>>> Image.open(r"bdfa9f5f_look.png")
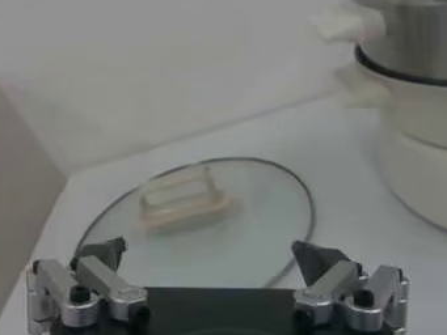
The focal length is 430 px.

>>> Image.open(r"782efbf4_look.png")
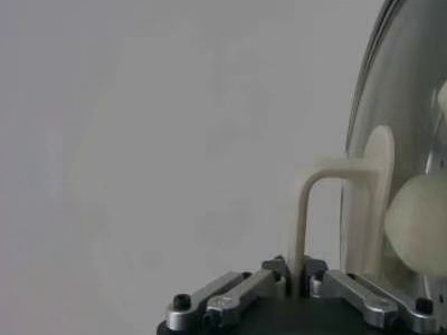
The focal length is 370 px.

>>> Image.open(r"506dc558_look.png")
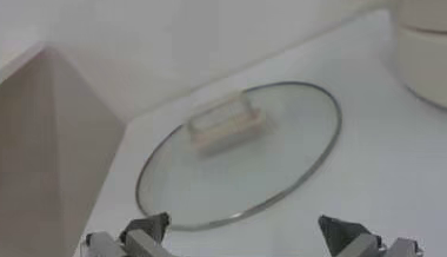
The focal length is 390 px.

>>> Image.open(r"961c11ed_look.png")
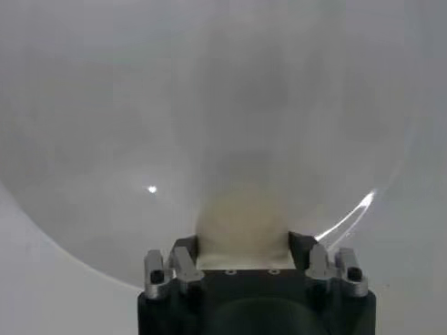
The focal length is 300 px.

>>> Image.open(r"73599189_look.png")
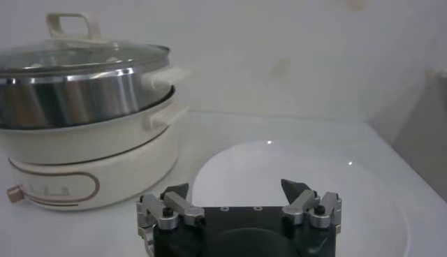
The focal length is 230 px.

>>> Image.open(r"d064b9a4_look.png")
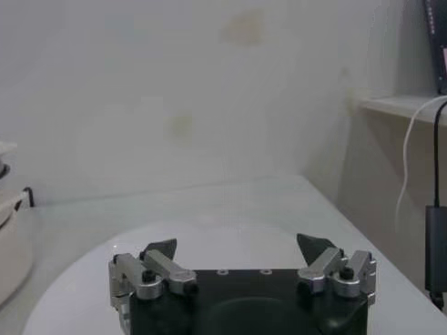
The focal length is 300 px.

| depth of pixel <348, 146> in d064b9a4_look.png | 70 centimeters |
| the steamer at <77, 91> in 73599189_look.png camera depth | 28 centimeters |
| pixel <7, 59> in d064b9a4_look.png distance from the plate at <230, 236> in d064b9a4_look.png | 54 centimeters |
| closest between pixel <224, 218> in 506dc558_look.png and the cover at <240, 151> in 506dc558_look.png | pixel <224, 218> in 506dc558_look.png |
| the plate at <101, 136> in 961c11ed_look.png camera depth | 22 centimeters |
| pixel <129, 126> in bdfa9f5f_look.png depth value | 69 centimeters |
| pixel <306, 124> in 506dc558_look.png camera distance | 47 centimeters |
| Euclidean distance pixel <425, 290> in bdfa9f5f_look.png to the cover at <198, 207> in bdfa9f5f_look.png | 22 centimeters |
